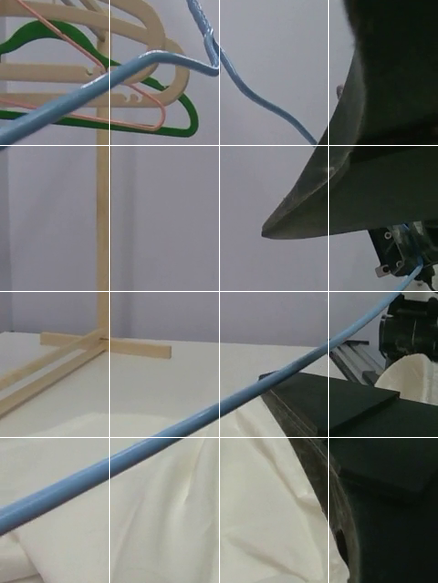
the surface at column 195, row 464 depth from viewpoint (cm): 34.5
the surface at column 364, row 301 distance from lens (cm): 88.3
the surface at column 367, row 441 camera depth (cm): 8.3
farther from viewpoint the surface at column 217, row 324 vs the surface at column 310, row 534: surface at column 217, row 324
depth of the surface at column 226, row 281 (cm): 89.2
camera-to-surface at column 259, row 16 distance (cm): 79.7
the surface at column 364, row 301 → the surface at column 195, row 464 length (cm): 65.3
